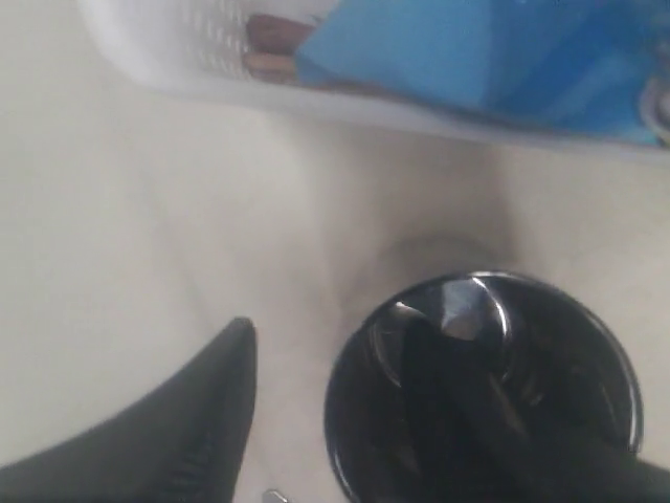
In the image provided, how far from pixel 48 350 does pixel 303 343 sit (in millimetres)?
109

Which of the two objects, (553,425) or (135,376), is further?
(135,376)

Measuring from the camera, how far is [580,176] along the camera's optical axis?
0.200 m

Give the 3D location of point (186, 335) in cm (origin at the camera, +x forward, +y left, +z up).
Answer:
(21.7, 6.1, -4.5)

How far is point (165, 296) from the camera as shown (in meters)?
0.216

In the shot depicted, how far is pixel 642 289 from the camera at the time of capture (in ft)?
0.662

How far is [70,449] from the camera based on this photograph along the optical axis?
6.4 cm

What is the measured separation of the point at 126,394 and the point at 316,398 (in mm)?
81

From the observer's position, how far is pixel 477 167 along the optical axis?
203 millimetres

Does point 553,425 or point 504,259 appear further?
point 504,259

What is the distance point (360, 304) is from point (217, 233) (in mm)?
66

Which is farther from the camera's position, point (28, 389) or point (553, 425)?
point (28, 389)

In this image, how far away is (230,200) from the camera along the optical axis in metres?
0.211

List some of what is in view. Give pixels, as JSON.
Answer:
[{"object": "cup", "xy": [545, 346]}]

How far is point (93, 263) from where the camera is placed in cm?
21.7

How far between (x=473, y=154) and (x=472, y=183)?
11mm

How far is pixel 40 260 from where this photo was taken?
21.9 cm

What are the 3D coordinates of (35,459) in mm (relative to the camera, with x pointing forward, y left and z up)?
(61, 35, -27)
